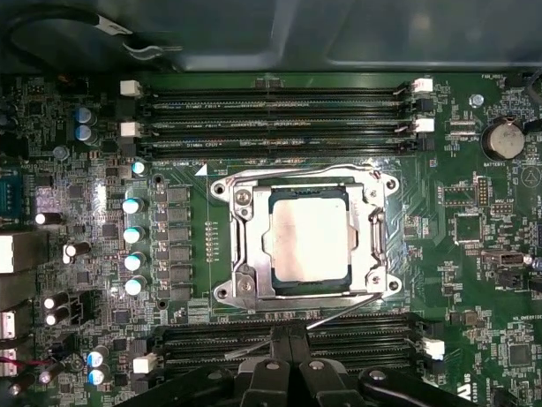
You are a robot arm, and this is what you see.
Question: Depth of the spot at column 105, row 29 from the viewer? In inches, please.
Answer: 5.6 in

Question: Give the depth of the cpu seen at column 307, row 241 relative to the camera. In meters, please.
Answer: 0.184 m

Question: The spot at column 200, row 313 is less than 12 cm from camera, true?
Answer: Nope

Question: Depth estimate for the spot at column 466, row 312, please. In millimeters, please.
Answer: 197 mm

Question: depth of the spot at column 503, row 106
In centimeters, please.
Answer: 20.2 cm

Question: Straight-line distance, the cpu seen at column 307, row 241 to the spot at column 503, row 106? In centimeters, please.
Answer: 14.0 cm

